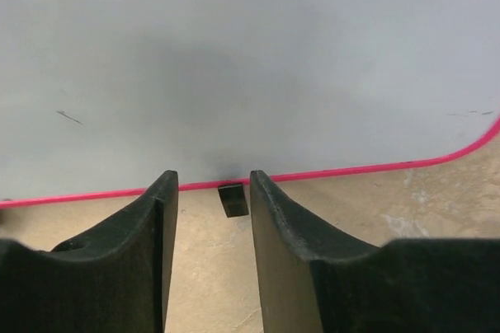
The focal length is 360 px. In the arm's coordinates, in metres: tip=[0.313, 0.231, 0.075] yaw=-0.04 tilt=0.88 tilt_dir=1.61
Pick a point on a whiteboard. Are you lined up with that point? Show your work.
Whiteboard: at (83, 63)
Going straight down, the gripper lands at: (220, 170)
Gap right in the picture ~ -0.041 m
Gap up in the picture ~ 0.042 m
Picture right, in the arm's axes = (cos(yaw), sin(yaw)) = (cos(-0.04), sin(-0.04)) = (0.999, -0.040)
Picture up, in the arm's axes = (-sin(yaw), cos(yaw)) = (0.040, 0.999)
Move = gap right * picture right + gap up * picture up = -0.041 * (0.999, -0.040) + 0.042 * (0.040, 0.999) = (-0.039, 0.044) m
Goal = tip + move = (0.313, 0.231) + (-0.039, 0.044) = (0.274, 0.275) m
Length of the move = sqrt((-0.039)**2 + 0.044**2) = 0.059 m
Lined up (within 0.02 m)? 0.059 >= 0.02, so no
